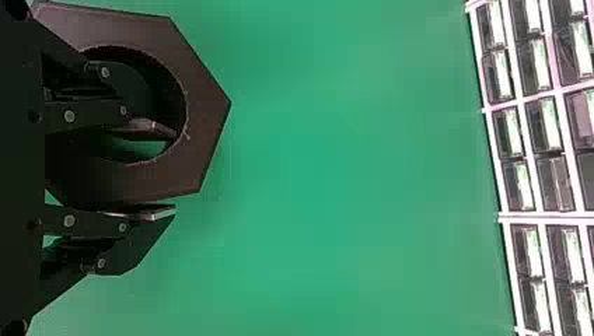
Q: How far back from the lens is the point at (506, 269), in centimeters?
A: Approximately 44.6 cm
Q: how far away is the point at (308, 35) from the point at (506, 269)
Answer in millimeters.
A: Approximately 441 mm
